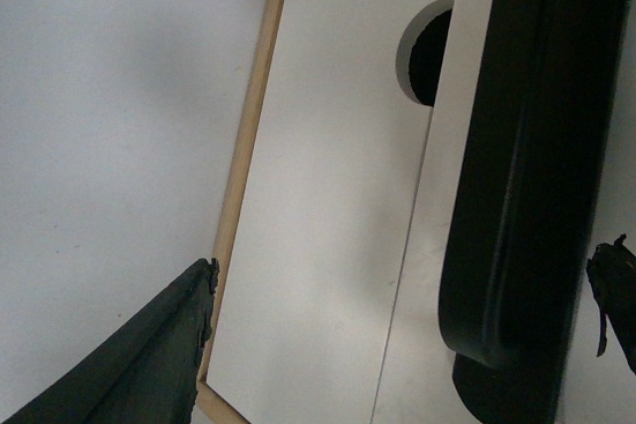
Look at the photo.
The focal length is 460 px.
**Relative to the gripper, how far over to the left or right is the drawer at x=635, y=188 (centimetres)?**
Right: 6.3 centimetres

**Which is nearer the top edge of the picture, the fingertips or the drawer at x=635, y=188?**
The drawer at x=635, y=188

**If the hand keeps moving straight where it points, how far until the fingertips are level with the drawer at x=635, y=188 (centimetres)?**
1.8 centimetres

